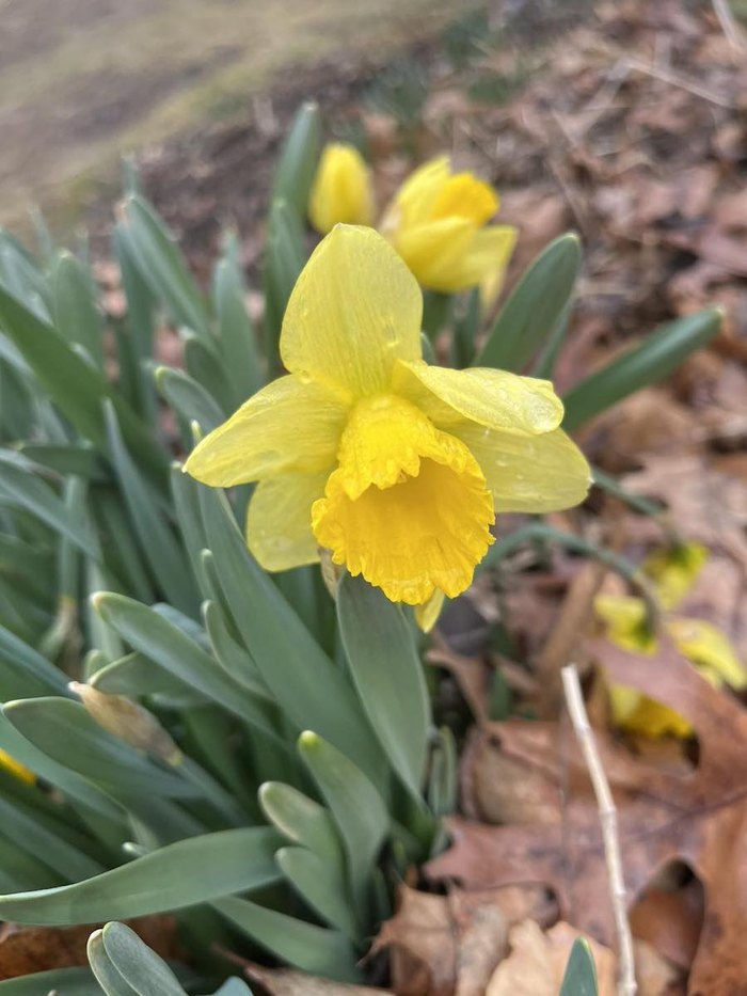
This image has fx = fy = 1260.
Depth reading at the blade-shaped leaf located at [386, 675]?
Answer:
10.3 in
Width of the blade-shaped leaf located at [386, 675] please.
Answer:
0.6 in
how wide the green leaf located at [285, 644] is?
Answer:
0.5 in
